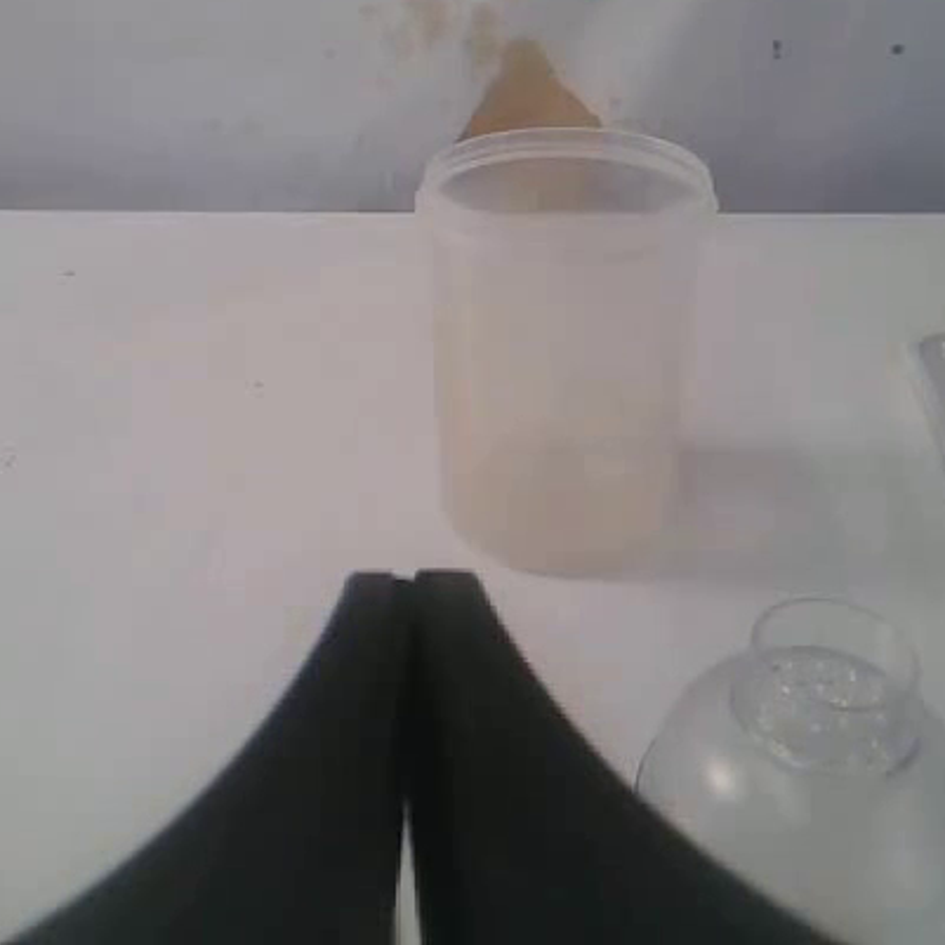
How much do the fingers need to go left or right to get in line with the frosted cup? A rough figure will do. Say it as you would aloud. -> Right by two inches
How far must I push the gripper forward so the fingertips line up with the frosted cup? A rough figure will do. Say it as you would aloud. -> Nine inches
